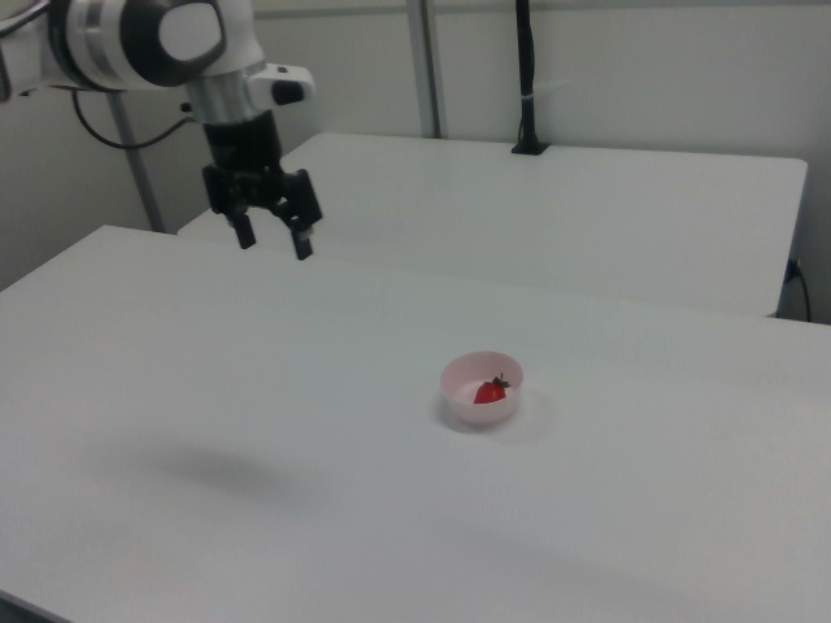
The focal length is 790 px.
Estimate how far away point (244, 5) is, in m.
0.77
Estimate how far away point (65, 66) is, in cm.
73.3
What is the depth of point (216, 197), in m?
0.92
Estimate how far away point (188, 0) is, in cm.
70.3
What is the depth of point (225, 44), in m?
0.76
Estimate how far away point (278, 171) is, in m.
0.86
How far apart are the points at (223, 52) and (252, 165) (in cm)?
11.9
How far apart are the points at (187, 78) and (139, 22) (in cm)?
6.8
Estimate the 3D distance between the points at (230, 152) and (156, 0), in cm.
17.9
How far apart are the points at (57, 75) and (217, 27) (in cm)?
15.9
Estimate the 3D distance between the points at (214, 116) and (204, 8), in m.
0.12
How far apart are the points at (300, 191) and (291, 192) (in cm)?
1.0
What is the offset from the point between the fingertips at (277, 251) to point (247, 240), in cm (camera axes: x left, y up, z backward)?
3.9, 1.4, -1.7
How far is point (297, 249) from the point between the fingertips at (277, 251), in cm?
5.1
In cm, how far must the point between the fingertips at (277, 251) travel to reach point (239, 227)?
5.3
